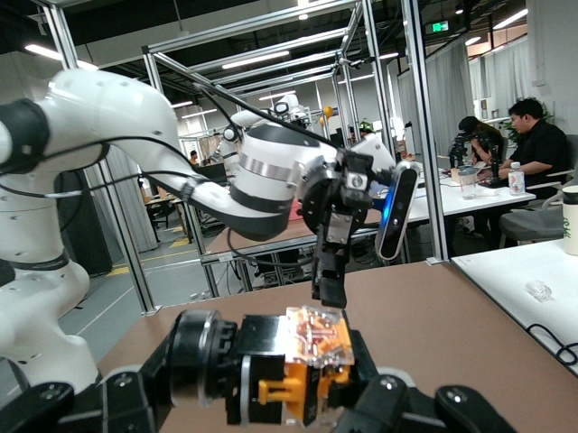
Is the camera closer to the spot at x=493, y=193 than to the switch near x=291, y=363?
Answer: no
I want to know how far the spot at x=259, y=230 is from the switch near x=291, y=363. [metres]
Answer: It comes to 0.344 metres.
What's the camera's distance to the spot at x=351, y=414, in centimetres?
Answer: 9.2 centimetres, roughly.
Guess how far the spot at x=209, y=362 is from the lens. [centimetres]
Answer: About 12.4 centimetres from the camera.
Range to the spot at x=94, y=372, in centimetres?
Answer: Maybe 72.6 centimetres.
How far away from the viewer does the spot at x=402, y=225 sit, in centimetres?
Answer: Its depth is about 34.1 centimetres.
